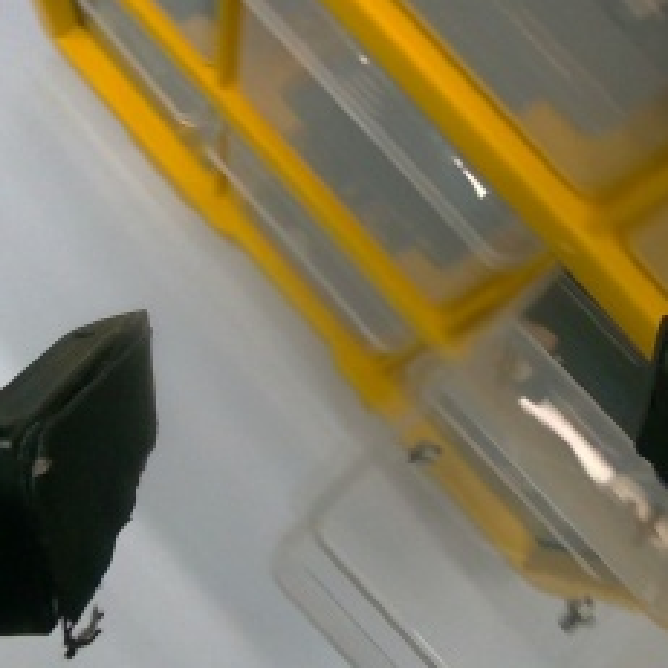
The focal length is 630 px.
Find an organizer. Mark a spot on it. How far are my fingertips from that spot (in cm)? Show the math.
Where the fingertips would meet: at (384, 357), depth ≈ 11.2 cm
Organizer: at (440, 183), depth ≈ 15.4 cm
Forward = object depth − fingertip depth = 15.4 − 11.2 = 4.2 cm
Right of the fingertips ≈ 1.7 cm
Down from the fingertips ≈ -4.0 cm
Straight-line distance = √(forward² + right² + down²) = √(4.2² + 1.7² + (-4.0)²) = 6.0 cm
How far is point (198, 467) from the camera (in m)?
0.318
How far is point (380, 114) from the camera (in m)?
0.156
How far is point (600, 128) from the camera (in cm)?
12.3
